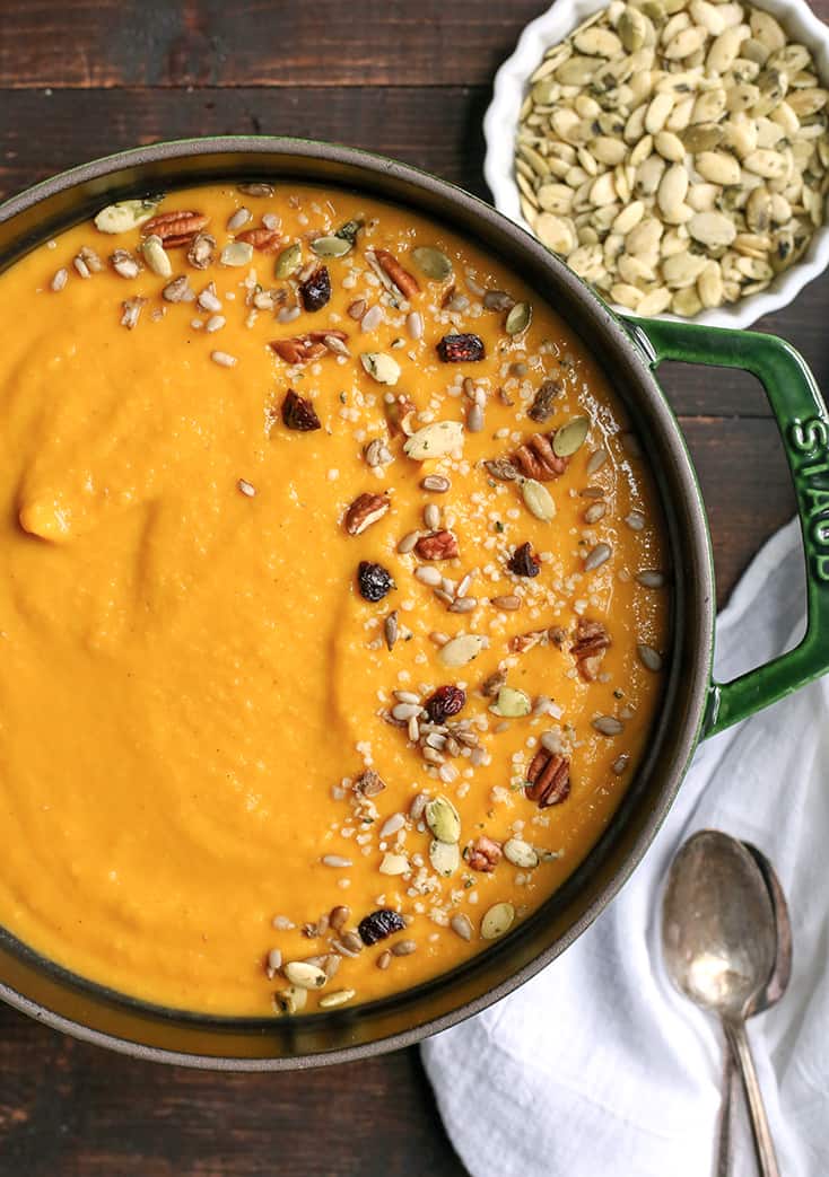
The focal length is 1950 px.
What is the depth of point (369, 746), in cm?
59.1
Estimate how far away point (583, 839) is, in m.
0.609
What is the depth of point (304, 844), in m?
0.596
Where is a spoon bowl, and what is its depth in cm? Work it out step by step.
Location: (718, 924)
Endpoints: (709, 829), (725, 1013)
Size in pixels = √((725 − 709)² + (1013 − 829)²) = 185 px
Real size ≈ 6.4 cm
Distance from the camera = focal length × real size ÷ size in pixels = 1950 × 6.4 ÷ 185 = 67.5 cm
